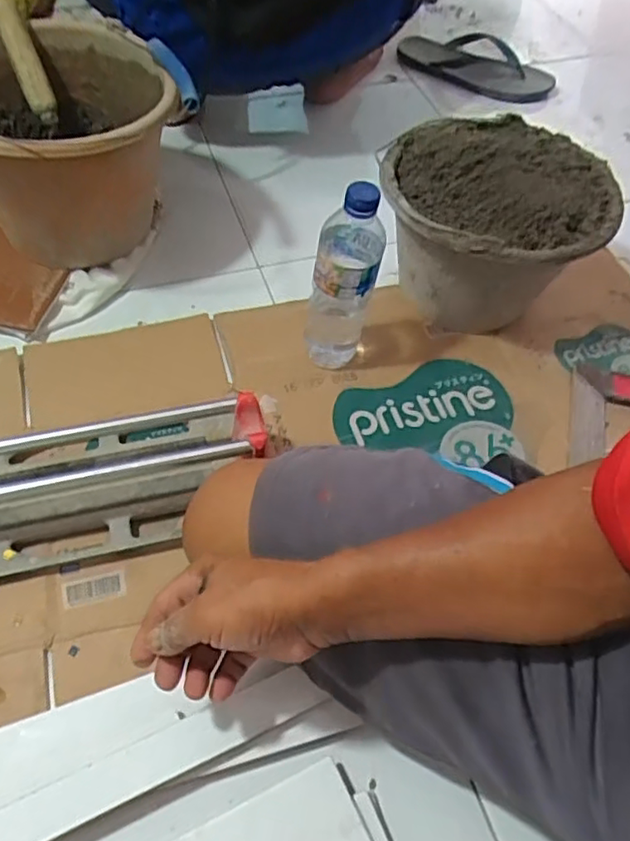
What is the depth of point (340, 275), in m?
0.63
